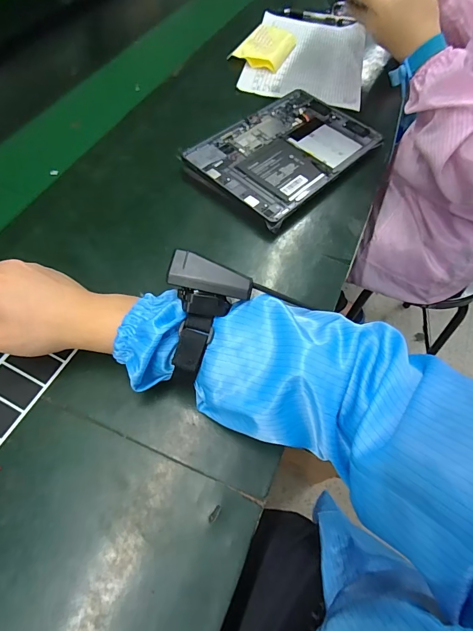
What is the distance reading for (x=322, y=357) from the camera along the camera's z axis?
0.255 metres

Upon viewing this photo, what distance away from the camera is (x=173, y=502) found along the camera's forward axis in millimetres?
283

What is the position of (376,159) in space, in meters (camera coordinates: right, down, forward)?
(0.199, -0.221, 0.498)

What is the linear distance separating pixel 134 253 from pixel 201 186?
13.3cm

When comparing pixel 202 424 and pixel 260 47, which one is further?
pixel 260 47

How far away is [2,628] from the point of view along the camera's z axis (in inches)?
9.27

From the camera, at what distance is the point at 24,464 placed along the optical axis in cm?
29.1

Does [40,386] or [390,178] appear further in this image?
[390,178]

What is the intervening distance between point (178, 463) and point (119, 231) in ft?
0.899

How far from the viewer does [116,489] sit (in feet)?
0.934

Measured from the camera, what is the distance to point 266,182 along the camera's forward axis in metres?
0.456

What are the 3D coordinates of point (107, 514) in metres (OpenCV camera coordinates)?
(-0.101, 0.155, 0.275)

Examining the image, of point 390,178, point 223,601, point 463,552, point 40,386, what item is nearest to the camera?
point 463,552

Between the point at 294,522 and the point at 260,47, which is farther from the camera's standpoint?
the point at 260,47

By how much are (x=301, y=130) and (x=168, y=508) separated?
508 millimetres

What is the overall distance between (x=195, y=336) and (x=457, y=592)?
0.214 metres

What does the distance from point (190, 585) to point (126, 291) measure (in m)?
0.261

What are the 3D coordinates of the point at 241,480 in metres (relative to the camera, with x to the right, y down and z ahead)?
(0.004, 0.139, 0.296)

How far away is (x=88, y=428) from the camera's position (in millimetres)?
308

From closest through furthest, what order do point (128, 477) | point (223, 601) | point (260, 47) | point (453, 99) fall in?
point (223, 601) < point (128, 477) < point (453, 99) < point (260, 47)

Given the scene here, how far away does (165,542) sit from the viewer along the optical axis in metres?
0.270

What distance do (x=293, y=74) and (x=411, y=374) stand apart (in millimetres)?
586

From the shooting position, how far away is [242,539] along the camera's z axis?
0.274m
